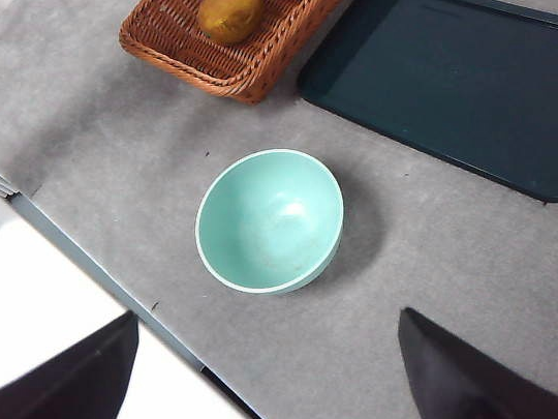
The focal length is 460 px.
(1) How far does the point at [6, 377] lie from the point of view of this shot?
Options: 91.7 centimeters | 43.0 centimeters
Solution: 43.0 centimeters
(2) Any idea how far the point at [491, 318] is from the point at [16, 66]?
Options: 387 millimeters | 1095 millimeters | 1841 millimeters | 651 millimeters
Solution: 651 millimeters
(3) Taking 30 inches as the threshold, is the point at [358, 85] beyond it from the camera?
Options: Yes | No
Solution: No
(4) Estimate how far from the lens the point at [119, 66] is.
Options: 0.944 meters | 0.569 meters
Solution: 0.569 meters
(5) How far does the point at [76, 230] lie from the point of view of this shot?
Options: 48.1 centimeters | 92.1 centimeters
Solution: 48.1 centimeters
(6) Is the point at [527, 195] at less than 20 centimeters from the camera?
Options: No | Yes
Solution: No
